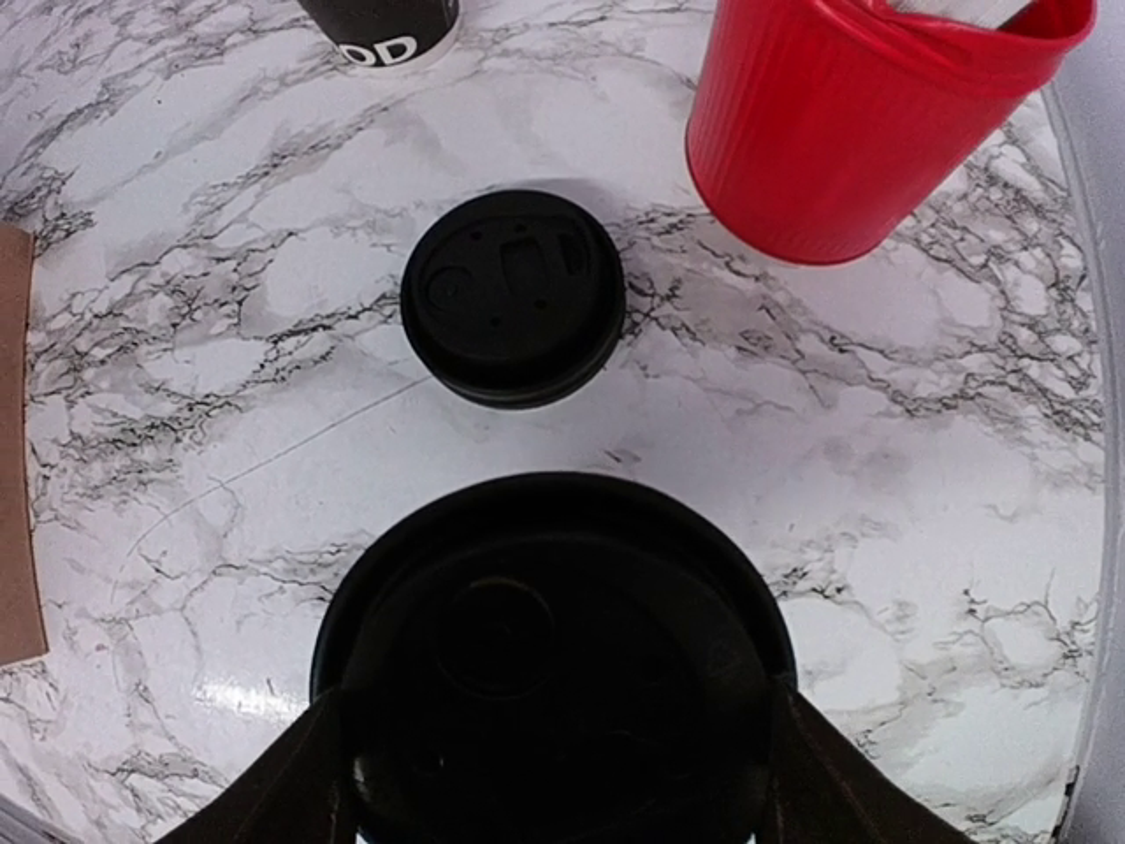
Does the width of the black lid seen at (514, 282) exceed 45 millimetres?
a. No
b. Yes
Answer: b
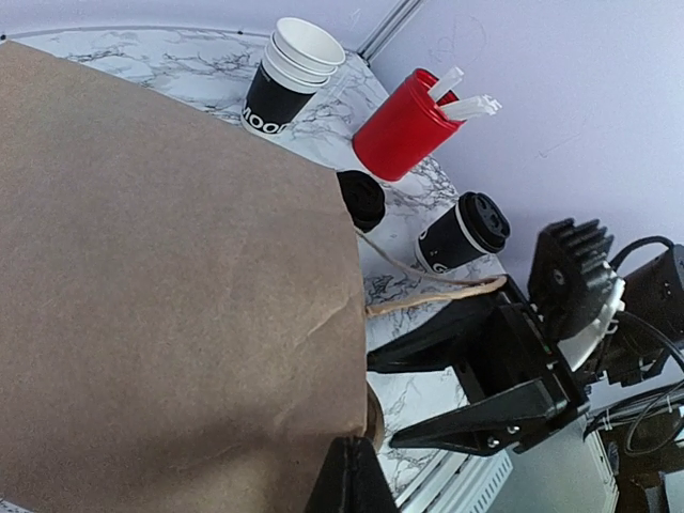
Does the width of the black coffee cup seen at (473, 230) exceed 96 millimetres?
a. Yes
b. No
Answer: b
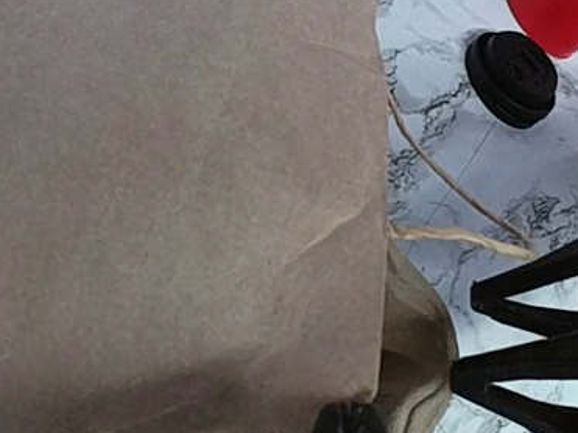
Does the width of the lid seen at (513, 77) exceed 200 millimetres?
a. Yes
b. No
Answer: b
